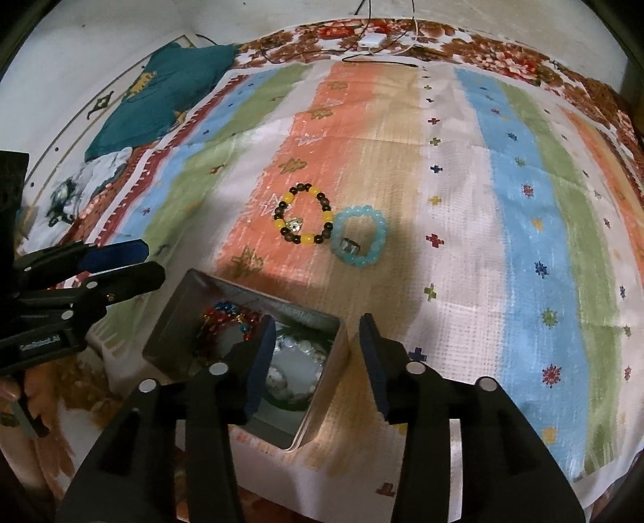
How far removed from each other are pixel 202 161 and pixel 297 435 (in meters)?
0.44

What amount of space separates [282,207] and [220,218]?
8.6 centimetres

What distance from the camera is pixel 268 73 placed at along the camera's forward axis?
56.0 cm

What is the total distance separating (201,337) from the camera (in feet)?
0.71

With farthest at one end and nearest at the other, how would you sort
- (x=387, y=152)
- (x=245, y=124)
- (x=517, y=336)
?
(x=245, y=124)
(x=387, y=152)
(x=517, y=336)

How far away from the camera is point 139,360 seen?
8.24 inches

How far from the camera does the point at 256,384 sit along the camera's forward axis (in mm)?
79

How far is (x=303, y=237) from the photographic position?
0.869ft

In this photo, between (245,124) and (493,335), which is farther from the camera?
(245,124)

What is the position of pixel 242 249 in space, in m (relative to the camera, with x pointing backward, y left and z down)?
(-0.271, 0.089, -0.017)

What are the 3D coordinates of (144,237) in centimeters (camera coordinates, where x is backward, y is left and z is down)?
(-32.3, 28.5, -4.3)

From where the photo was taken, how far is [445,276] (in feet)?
0.69

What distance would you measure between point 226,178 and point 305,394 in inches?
12.42

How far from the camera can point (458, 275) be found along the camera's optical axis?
209 millimetres

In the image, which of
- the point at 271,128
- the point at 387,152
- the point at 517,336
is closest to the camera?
the point at 517,336

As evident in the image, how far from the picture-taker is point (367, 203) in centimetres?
27.0

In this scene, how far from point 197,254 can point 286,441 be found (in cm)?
23.2

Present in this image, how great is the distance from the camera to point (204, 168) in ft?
1.22

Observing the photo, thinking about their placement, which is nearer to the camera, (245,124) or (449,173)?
(449,173)

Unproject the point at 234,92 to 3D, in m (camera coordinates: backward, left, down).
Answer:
(-0.538, 0.240, -0.477)

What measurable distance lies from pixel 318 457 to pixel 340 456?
18 millimetres

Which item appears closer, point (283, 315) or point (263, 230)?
point (283, 315)

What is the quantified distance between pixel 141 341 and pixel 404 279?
29.7cm
